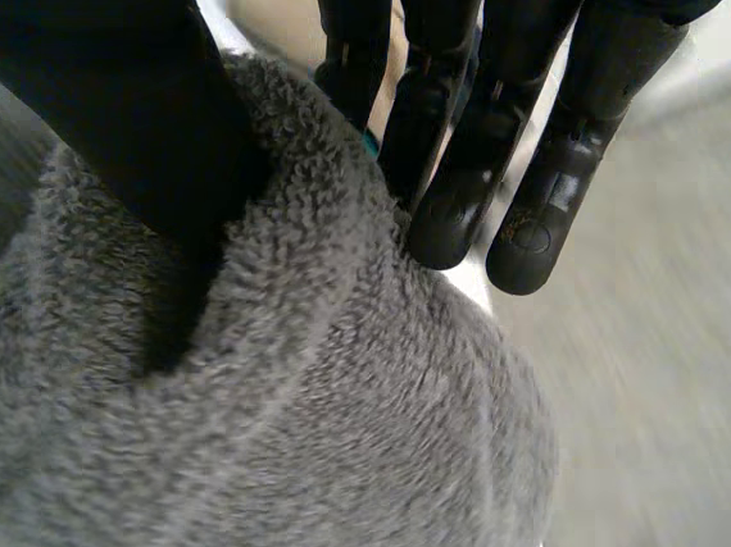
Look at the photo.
Prompt: distance from camera to the surface at (x=704, y=287)? Measure in centimetres.
Response: ~60.0 cm.

Prompt: Which has the larger distance to the camera, the surface at (x=639, y=450) or the surface at (x=358, y=92)?
Response: The surface at (x=639, y=450).

Prompt: The surface at (x=690, y=395): more than 80 cm from the lens or not? Yes or no?
Response: No.

